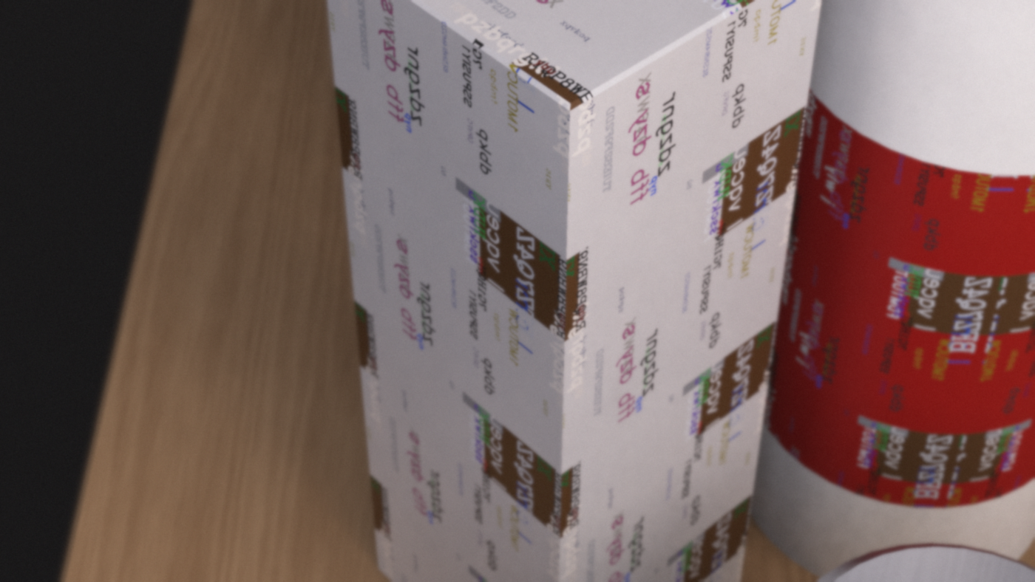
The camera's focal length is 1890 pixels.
**Seen from the camera, which is farther off, the spot at [521, 473] or the spot at [557, 46]?**
the spot at [521, 473]

**How much further away from here is the spot at [996, 295] than the spot at [548, 72]?**
89mm

**Compare the spot at [673, 123] with the spot at [66, 19]: which one is closer to the camera?**
the spot at [673, 123]

**How much distance separates the camera from the spot at [610, 145]?**
350mm

